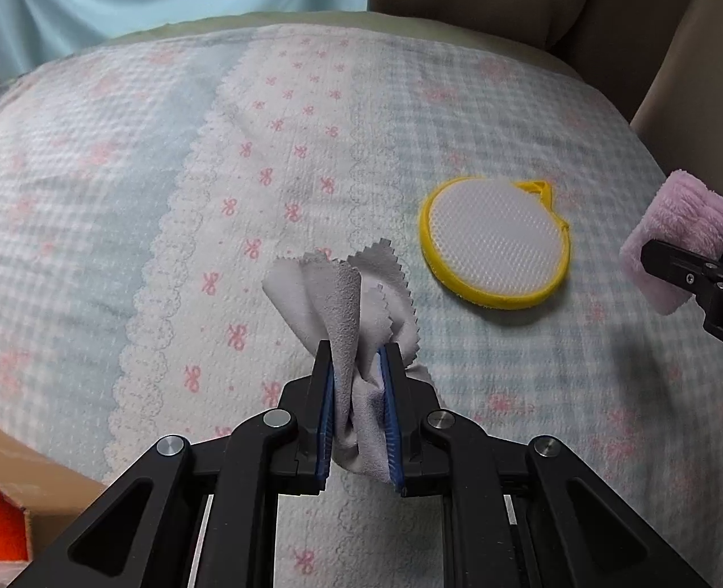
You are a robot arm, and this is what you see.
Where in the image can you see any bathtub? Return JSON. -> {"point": null}
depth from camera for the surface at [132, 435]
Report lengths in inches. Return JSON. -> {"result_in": 6.4}
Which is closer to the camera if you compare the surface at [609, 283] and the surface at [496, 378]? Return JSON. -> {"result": "surface at [496, 378]"}
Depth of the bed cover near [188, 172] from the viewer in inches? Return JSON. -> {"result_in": 9.8}
